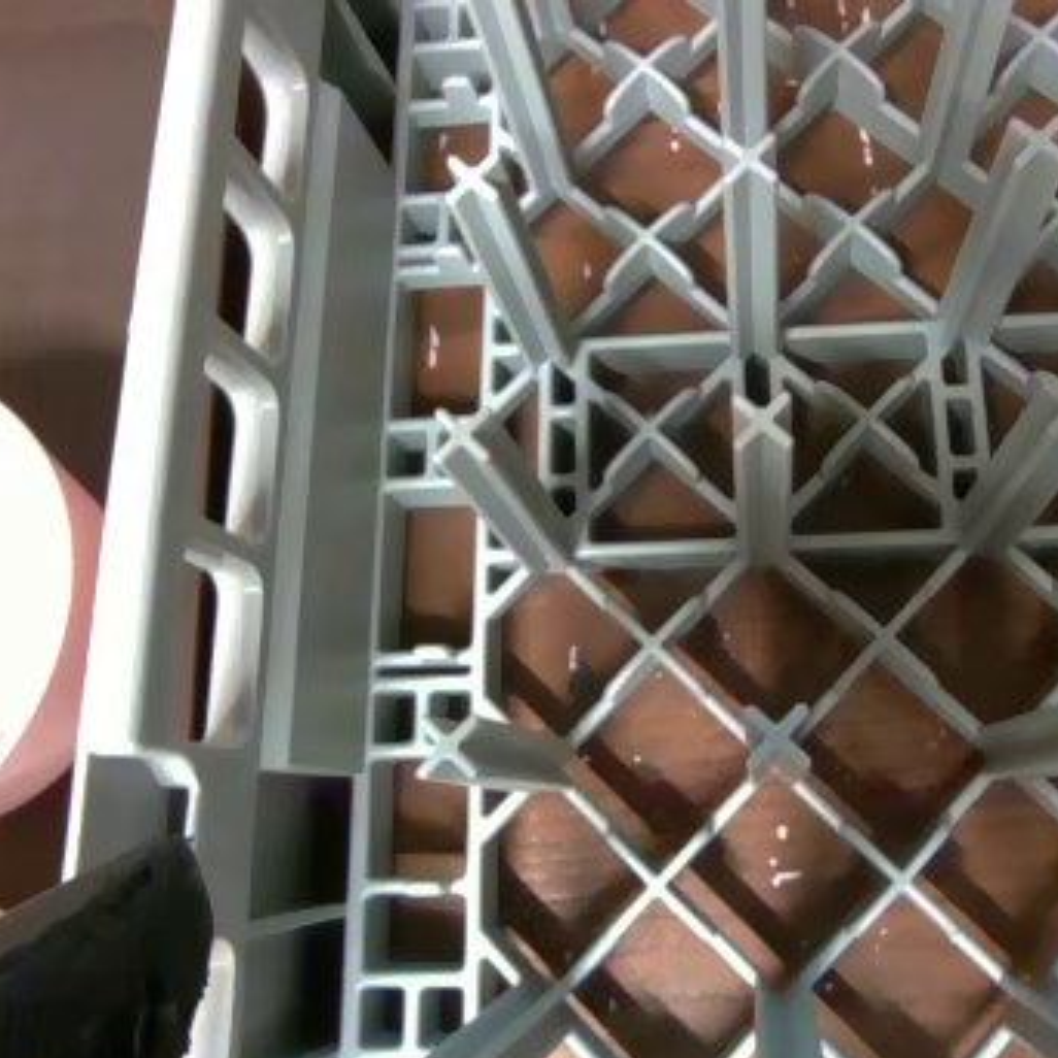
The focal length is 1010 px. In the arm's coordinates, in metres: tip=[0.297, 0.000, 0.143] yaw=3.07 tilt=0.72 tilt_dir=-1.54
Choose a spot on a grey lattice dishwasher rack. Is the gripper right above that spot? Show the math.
Grey lattice dishwasher rack: at (753, 558)
Where the gripper would land: (737, 878)
Offset right in the picture ≈ 0.006 m
Offset up in the picture ≈ 0.073 m
Picture right, in the arm's axes = (cos(yaw), sin(yaw)) = (cos(3.07), sin(3.07)) = (-0.997, 0.072)
Picture up, in the arm's axes = (-sin(yaw), cos(yaw)) = (-0.072, -0.997)
Move = offset right · picture right + offset up · picture up = 0.006 · (-0.997, 0.072) + 0.073 · (-0.072, -0.997) = (-0.011, -0.072) m
Target = tip + move = (0.297, 0.000) + (-0.011, -0.072) = (0.286, -0.072) m
Distance to move = √((-0.011)² + (-0.072)²) = 0.073 m
Lined up (within 0.02 m)? 0.073 ≥ 0.02, so no
